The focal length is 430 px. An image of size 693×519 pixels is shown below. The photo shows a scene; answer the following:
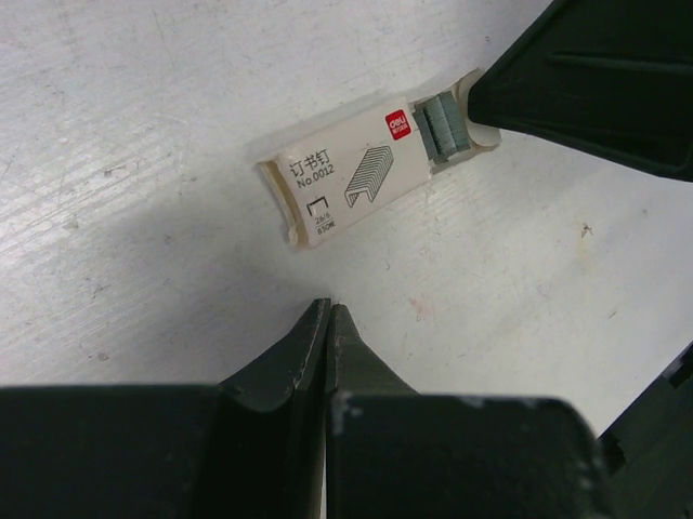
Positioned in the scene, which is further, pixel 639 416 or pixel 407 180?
pixel 639 416

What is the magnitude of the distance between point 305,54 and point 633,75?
9.7cm

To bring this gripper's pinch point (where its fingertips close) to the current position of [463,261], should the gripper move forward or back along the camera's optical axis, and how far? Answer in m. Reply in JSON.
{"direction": "forward", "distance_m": 0.028}

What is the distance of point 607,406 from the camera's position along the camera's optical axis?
225 mm

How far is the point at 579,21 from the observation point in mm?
118

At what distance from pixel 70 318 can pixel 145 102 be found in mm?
67

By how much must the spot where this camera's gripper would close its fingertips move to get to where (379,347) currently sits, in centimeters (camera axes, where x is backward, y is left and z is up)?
(-1.5, -1.9, -1.5)

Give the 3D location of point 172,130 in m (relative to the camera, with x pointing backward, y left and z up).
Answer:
(-0.128, 0.052, 0.041)

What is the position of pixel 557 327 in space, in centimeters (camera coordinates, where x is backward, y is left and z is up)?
(-20.4, -10.3, -3.0)

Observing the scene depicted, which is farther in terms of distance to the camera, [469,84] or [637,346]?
[637,346]

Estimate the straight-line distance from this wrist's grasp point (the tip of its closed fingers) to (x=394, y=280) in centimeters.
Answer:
3.0

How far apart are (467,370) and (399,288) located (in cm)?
5.1

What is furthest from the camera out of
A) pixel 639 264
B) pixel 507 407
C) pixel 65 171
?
pixel 639 264

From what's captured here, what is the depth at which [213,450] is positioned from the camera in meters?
0.04

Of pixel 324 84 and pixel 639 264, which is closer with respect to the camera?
pixel 324 84

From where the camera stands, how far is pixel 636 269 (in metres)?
0.23

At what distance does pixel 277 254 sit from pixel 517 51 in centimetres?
10.1

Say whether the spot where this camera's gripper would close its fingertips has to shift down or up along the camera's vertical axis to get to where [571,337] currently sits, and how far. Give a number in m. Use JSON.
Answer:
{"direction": "down", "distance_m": 0.019}

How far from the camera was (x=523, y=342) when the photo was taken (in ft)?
0.64

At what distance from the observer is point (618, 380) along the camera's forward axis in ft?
0.74

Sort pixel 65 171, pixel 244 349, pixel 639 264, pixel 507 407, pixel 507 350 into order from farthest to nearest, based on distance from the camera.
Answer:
pixel 639 264
pixel 507 350
pixel 244 349
pixel 65 171
pixel 507 407

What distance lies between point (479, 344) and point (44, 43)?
182 millimetres

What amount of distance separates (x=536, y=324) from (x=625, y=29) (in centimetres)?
12.6

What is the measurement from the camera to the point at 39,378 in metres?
0.12

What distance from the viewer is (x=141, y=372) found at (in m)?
0.13

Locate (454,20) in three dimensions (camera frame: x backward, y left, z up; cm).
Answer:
(-16.5, -4.3, 9.6)

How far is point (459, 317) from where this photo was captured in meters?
0.18
